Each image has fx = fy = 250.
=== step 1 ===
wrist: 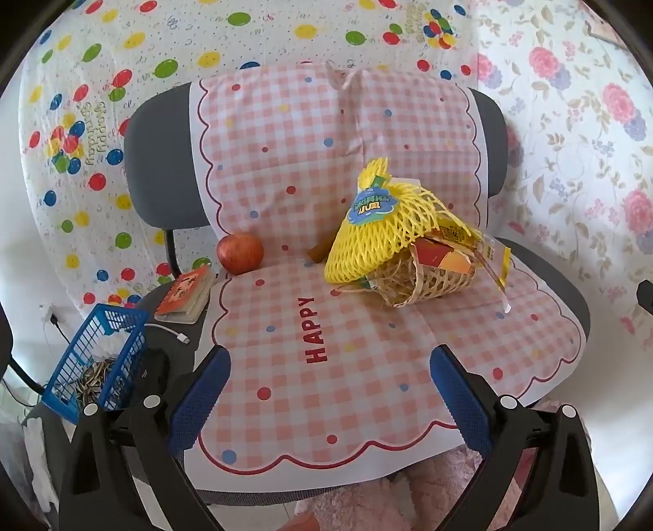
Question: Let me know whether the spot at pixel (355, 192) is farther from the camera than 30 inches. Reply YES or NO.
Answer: NO

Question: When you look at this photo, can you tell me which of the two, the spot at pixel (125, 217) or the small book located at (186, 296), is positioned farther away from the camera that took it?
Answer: the spot at pixel (125, 217)

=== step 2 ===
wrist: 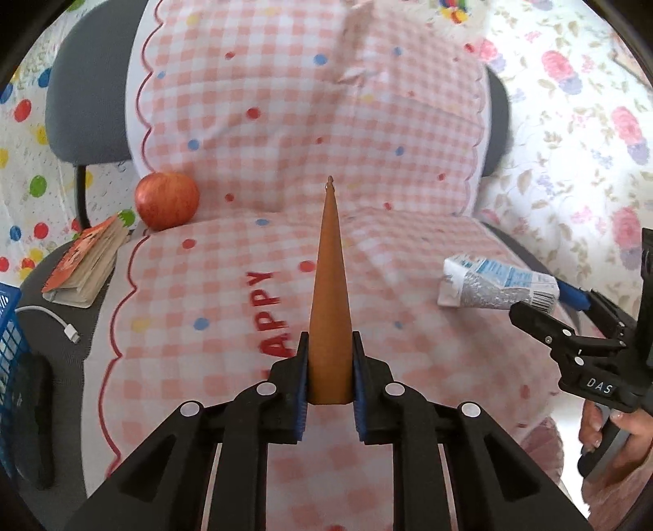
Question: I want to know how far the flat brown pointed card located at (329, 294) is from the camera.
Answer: 4.5 inches

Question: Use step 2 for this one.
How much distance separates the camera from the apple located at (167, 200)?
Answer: 8.7 inches

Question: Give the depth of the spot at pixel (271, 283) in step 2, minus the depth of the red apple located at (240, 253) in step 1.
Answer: -7.5 inches

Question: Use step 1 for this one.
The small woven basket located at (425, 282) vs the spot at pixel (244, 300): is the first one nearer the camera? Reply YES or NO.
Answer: YES

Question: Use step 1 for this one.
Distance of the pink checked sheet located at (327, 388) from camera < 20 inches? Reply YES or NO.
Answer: YES

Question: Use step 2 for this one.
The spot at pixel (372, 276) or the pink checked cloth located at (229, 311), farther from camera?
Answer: the spot at pixel (372, 276)

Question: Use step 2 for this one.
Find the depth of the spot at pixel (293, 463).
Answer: 4.2 inches

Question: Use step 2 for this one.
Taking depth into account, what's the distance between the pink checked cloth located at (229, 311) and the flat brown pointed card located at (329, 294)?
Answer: 3.9 inches

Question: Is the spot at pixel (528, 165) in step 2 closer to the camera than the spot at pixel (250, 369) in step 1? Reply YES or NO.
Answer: NO

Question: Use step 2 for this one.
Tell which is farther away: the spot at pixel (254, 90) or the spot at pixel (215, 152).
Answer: the spot at pixel (215, 152)

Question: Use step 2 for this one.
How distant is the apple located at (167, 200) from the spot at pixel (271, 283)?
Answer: 6.0 inches

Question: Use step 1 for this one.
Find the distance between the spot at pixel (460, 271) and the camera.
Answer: 9.6 inches

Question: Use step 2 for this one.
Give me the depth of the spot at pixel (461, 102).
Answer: 12.4 inches

